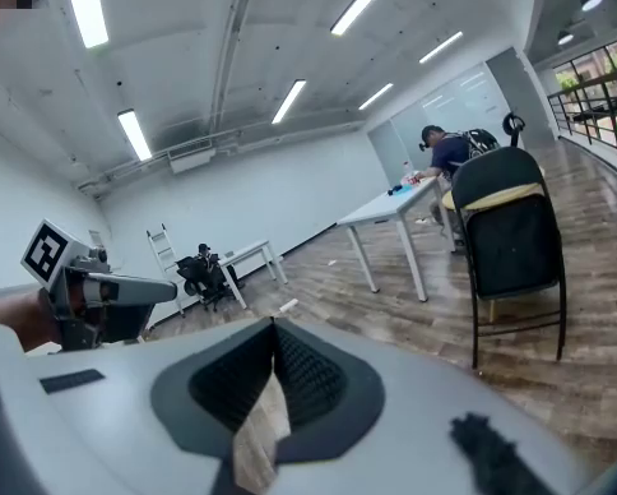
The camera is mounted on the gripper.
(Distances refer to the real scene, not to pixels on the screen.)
Straight-line distance, the spot at 168,74 to the spot at 157,87?
0.26 m
Which object, the spot at 261,229 or the spot at 168,74, has more distance to the camera?
the spot at 261,229
What depth would a depth sensor at the camera report for the spot at 209,268?
3.00 m
How far is the spot at 442,163 from where the picture was taken?
1.47 m
